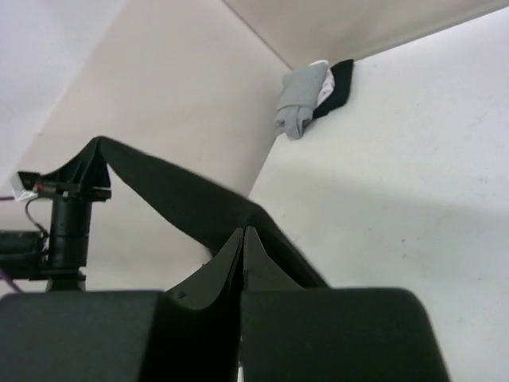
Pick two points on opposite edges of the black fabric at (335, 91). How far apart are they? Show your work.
Actual size ≈ 16.3 cm
Edge pixels: (327, 114), (348, 60)
Size in the image = √((348 − 327)² + (114 − 60)²) = 58 px
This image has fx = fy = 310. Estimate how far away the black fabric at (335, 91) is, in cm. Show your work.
Distance = focal length × actual size / size in the image = 310 × 16.3 / 58 = 87.1 cm
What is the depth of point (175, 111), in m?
0.893
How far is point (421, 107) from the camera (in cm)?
61.7
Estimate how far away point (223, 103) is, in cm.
97.8
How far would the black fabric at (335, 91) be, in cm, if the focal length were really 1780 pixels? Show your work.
Distance = focal length × actual size / size in the image = 1780 × 16.3 / 58 = 500.2 cm
